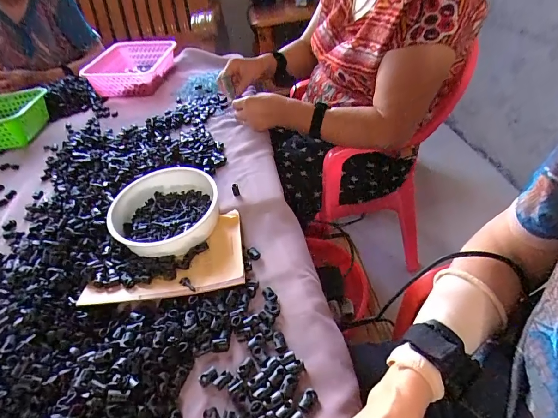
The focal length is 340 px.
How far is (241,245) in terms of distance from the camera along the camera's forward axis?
497 mm

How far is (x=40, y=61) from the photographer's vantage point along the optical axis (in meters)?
1.254

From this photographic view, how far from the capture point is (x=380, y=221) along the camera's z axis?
48.30 inches

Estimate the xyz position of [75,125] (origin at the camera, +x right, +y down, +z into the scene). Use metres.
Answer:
(-0.527, -0.218, 0.884)

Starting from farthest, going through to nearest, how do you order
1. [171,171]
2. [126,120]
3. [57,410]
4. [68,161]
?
1. [126,120]
2. [68,161]
3. [171,171]
4. [57,410]

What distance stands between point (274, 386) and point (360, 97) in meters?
0.593

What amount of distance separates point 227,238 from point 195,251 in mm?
50

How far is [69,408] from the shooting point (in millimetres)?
317

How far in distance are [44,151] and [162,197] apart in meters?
0.432

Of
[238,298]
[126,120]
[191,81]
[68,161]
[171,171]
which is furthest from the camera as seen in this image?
[191,81]

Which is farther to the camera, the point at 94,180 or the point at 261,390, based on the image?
the point at 94,180

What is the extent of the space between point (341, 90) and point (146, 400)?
2.268ft

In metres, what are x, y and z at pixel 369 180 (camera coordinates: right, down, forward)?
(0.218, -0.068, 0.821)

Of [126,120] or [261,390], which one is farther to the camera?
[126,120]

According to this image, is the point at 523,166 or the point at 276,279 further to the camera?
the point at 523,166

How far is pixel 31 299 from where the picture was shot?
423 millimetres

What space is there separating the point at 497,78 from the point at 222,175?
3.380 feet

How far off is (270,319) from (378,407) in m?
0.158

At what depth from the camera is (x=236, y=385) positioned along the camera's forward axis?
1.138 ft

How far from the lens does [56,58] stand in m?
1.228

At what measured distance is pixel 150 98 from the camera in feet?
3.227

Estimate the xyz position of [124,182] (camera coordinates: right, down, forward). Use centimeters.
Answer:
(-26.5, -4.5, 58.5)

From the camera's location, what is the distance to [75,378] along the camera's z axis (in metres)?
0.344
